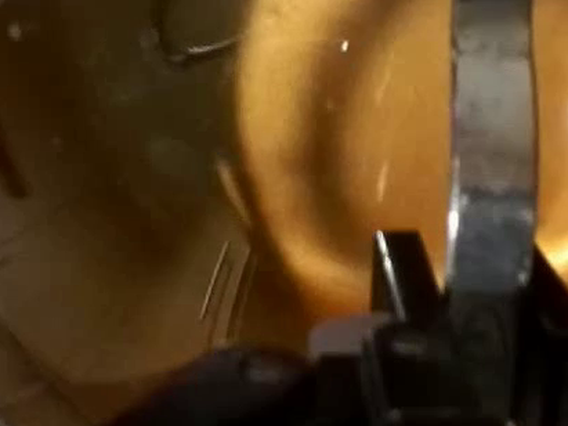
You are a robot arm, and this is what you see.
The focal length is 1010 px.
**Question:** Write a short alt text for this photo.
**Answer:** A blurry close-up of dark gripper parts and a grey metal strip in front of a glowing amber, curved surface.

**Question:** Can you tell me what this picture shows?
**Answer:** It shows a blurry, warmly lit close-up with shiny curved surfaces in amber and brown, a grey metallic strip on the right, and dark gripper parts along the bottom.

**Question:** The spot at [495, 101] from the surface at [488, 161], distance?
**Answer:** 9 mm.

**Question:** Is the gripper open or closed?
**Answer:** It's hard to tell from this view.

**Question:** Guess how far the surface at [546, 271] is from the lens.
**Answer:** 151 mm.

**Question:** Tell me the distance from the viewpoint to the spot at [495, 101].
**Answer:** 148 mm.

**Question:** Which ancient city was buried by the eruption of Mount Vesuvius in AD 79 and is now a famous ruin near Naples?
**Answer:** The city was Pompeii.

